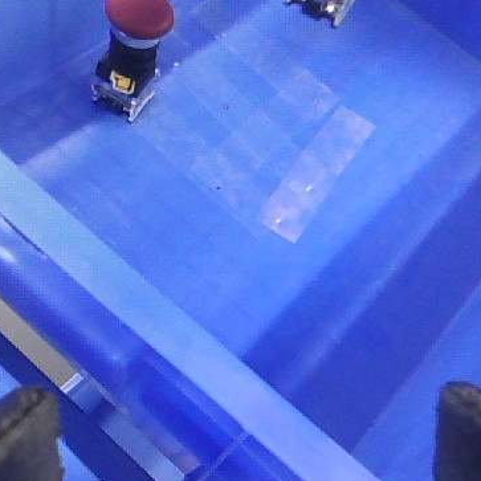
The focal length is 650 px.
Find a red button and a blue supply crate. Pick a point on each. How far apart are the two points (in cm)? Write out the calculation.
Red button: pixel (139, 12), depth ≈ 36.7 cm
Blue supply crate: pixel (358, 215), depth ≈ 43.4 cm
Difference in the image plane ≈ 17.2 cm
Depth difference = 43.4 - 36.7 = 6.7 cm
Distance = √(difference in the image plane² + depth difference²) = √(17.2² + 6.7²) = 18.5 cm
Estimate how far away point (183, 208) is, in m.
0.402
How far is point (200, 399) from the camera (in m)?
0.214
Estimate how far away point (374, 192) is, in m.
0.445
